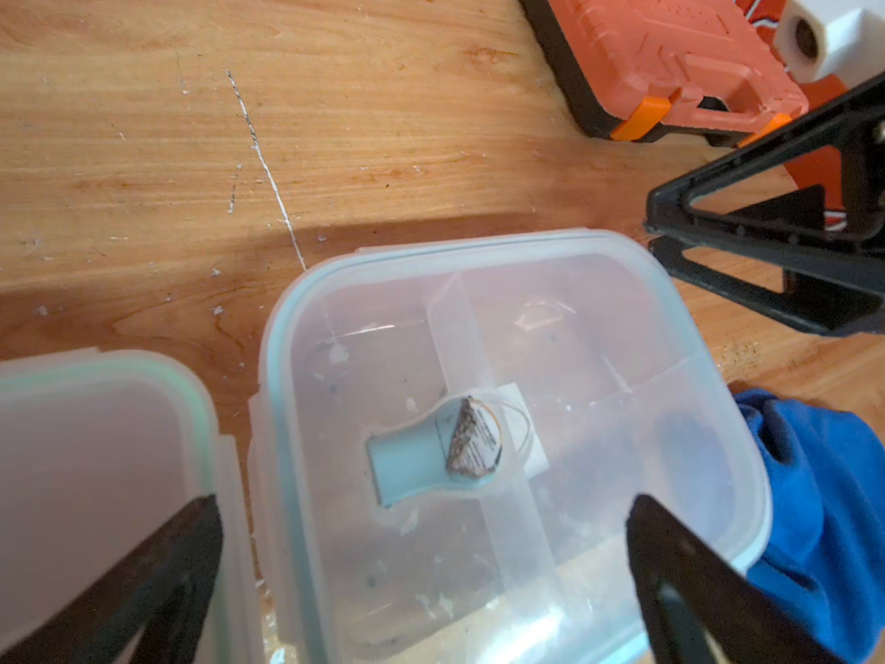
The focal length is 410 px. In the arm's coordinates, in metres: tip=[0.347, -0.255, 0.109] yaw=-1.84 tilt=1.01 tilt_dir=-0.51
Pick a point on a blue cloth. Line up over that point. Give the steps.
Blue cloth: pixel (851, 500)
Spot straight below the gripper: (336, 521)
Offset right in the image ~ 0.281 m
Offset up in the image ~ 0.007 m
Image right, in the arm's axes = (cos(yaw), sin(yaw)) = (cos(-1.84), sin(-1.84)) = (-0.266, -0.964)
Image up, in the arm's axes = (-sin(yaw), cos(yaw)) = (0.964, -0.266)
Move = offset right * image right + offset up * image up = 0.281 * (-0.266, -0.964) + 0.007 * (0.964, -0.266) = (-0.068, -0.273) m
Goal = tip + move = (0.347, -0.255) + (-0.068, -0.273) = (0.279, -0.528) m
Distance to move = sqrt((-0.068)**2 + (-0.273)**2) = 0.281 m
Lined up already (within 0.02 m)? 0.281 >= 0.02, so no
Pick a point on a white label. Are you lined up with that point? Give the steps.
White label: pixel (526, 438)
Spot straight below the gripper: (336, 521)
Offset right in the image ~ 0.097 m
Offset up in the image ~ 0.035 m
Image right, in the arm's axes = (cos(yaw), sin(yaw)) = (cos(-1.84), sin(-1.84)) = (-0.266, -0.964)
Image up, in the arm's axes = (-sin(yaw), cos(yaw)) = (0.964, -0.266)
Move = offset right * image right + offset up * image up = 0.097 * (-0.266, -0.964) + 0.035 * (0.964, -0.266) = (0.008, -0.103) m
Goal = tip + move = (0.347, -0.255) + (0.008, -0.103) = (0.355, -0.358) m
Distance to move = sqrt(0.008**2 + (-0.103)**2) = 0.103 m
Lined up (within 0.02 m)? 0.103 >= 0.02, so no
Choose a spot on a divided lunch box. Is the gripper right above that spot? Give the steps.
Divided lunch box: pixel (552, 374)
Spot straight below the gripper: (336, 521)
Offset right in the image ~ 0.120 m
Offset up in the image ~ 0.070 m
Image right, in the arm's axes = (cos(yaw), sin(yaw)) = (cos(-1.84), sin(-1.84)) = (-0.266, -0.964)
Image up, in the arm's axes = (-sin(yaw), cos(yaw)) = (0.964, -0.266)
Move = offset right * image right + offset up * image up = 0.120 * (-0.266, -0.964) + 0.070 * (0.964, -0.266) = (0.036, -0.134) m
Goal = tip + move = (0.347, -0.255) + (0.036, -0.134) = (0.383, -0.389) m
Distance to move = sqrt(0.036**2 + (-0.134)**2) = 0.139 m
Lined up (within 0.02 m)? 0.139 >= 0.02, so no
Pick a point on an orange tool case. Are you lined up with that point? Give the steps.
Orange tool case: pixel (647, 37)
Spot straight below the gripper: (336, 521)
Offset right in the image ~ 0.218 m
Offset up in the image ~ 0.329 m
Image right, in the arm's axes = (cos(yaw), sin(yaw)) = (cos(-1.84), sin(-1.84)) = (-0.266, -0.964)
Image up, in the arm's axes = (-sin(yaw), cos(yaw)) = (0.964, -0.266)
Move = offset right * image right + offset up * image up = 0.218 * (-0.266, -0.964) + 0.329 * (0.964, -0.266) = (0.259, -0.298) m
Goal = tip + move = (0.347, -0.255) + (0.259, -0.298) = (0.606, -0.553) m
Distance to move = sqrt(0.259**2 + (-0.298)**2) = 0.395 m
Lined up (within 0.02 m)? 0.395 >= 0.02, so no
